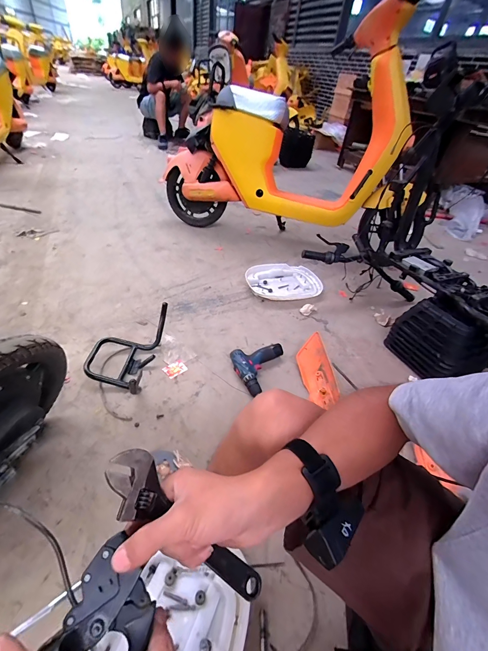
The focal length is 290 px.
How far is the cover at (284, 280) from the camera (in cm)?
141.7
